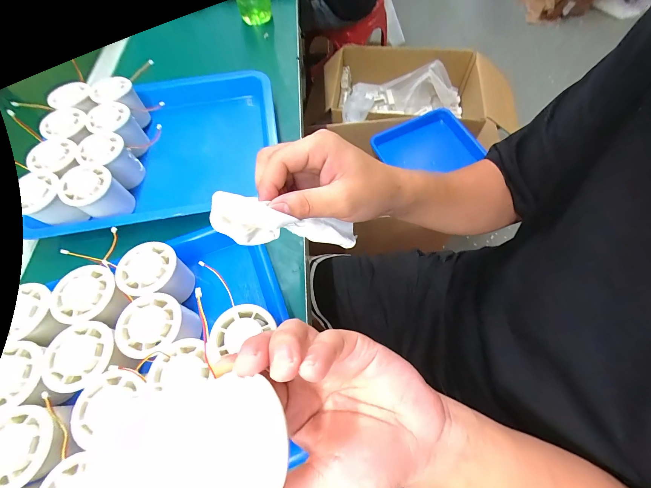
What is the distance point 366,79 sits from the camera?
4.063 feet

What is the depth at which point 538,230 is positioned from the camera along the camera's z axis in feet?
0.973

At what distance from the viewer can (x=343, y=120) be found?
93.4 centimetres

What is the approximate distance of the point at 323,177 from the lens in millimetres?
216

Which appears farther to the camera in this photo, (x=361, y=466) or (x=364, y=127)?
(x=364, y=127)

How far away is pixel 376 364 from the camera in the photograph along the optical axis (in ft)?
0.556

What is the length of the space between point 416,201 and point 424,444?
0.610ft

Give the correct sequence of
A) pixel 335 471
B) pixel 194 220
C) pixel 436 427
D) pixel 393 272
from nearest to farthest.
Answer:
pixel 335 471 < pixel 436 427 < pixel 194 220 < pixel 393 272

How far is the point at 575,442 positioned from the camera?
24.2 centimetres

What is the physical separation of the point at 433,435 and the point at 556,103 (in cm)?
32.8

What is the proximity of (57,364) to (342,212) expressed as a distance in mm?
278

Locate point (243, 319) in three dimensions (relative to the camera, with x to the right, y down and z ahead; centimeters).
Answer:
(-7.4, 6.7, 24.7)

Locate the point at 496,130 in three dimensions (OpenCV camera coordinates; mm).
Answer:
(845, -558, 1357)

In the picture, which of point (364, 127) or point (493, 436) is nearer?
point (493, 436)

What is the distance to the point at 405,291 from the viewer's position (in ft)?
1.544

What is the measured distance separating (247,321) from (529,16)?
9.242 ft

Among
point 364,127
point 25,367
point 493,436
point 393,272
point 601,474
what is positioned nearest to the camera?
point 493,436

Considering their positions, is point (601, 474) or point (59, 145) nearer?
point (601, 474)

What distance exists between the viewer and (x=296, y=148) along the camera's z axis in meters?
0.202

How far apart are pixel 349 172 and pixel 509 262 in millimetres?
254

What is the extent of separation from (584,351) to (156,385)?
377 millimetres

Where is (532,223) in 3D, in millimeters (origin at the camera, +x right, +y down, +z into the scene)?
(226, -23, 302)

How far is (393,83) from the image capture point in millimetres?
1164
